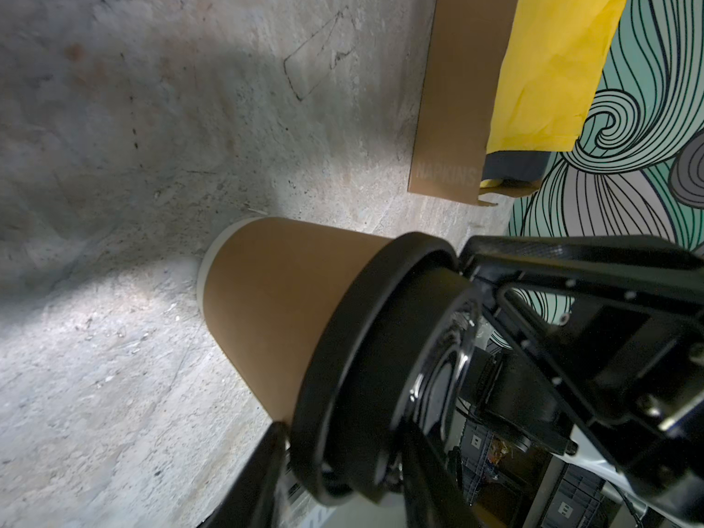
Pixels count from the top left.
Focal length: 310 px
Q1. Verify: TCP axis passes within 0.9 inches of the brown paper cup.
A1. no

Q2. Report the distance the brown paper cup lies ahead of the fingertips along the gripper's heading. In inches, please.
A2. approximately 1.3 inches

